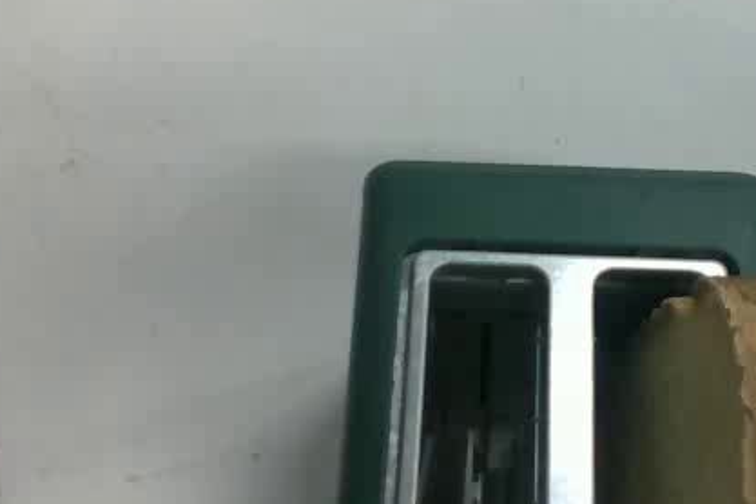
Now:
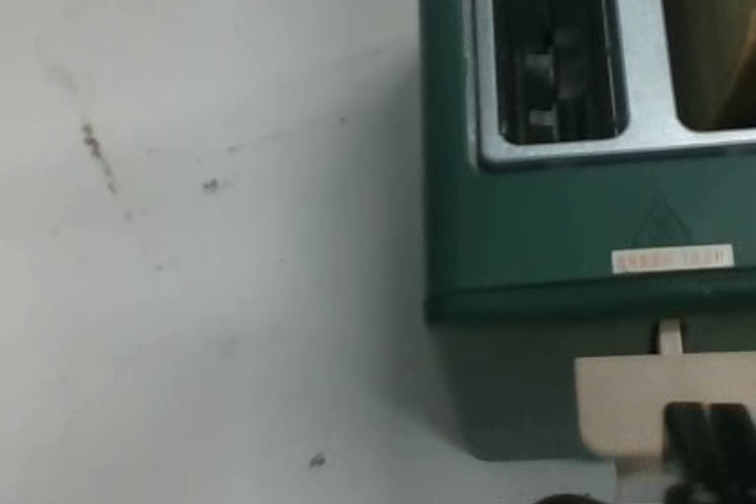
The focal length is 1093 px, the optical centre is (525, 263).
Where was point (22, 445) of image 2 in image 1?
out of view
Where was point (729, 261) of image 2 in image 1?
out of view
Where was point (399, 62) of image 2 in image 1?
[325, 393]
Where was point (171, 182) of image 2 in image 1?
out of view
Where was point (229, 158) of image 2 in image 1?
[128, 489]
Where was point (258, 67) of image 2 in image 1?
[174, 381]
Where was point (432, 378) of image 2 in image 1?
out of view
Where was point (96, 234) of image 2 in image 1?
out of view
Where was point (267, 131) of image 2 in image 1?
[173, 460]
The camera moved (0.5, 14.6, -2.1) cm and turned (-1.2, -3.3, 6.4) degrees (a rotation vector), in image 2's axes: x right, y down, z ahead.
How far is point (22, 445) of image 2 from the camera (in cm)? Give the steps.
Match in image 1: out of view, so can't triangulate
Depth by eye ≈ 43.5 cm
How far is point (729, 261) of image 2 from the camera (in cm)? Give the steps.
Match in image 1: out of view, so can't triangulate
Depth by eye ≈ 27.5 cm
